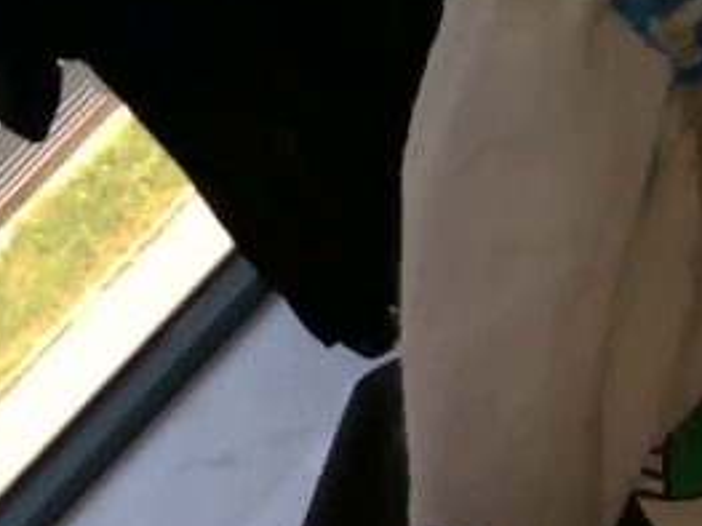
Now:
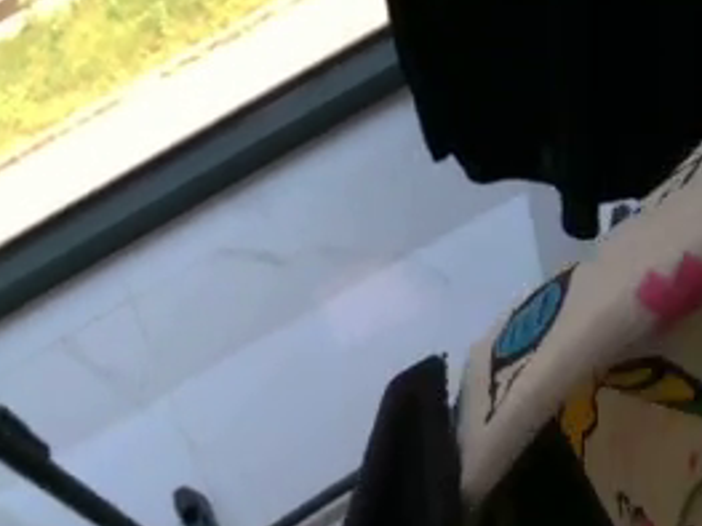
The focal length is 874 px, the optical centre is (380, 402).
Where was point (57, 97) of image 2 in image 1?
[12, 340]
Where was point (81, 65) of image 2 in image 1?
[26, 303]
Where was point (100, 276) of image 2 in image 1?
[70, 524]
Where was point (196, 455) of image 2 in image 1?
out of view
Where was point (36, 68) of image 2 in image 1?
out of view
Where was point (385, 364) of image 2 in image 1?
out of view
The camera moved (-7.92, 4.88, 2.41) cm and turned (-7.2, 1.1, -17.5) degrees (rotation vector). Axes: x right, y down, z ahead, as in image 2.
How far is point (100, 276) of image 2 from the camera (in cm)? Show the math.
Match in image 1: (70, 524)
Lens distortion: small
With the camera's turn undone = (70, 524) rotated by (7.2, -1.1, 17.5) degrees = (46, 314)
Disparity in x = 46 - 100 = -54 px
Pixels from centre = 46 - 380 = -334 px
Depth = (focal length * move right - pixels from centre * move ahead) / disparity = (874 * (-7.92) - (-334) * 2.41) / (-54) = (-6922.08 - (-804.94)) / (-54) = -6117.14 / (-54) = 113.3 cm
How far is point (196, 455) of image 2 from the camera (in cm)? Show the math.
Match in image 1: out of view, so can't triangulate
Depth by eye ≈ 101.9 cm
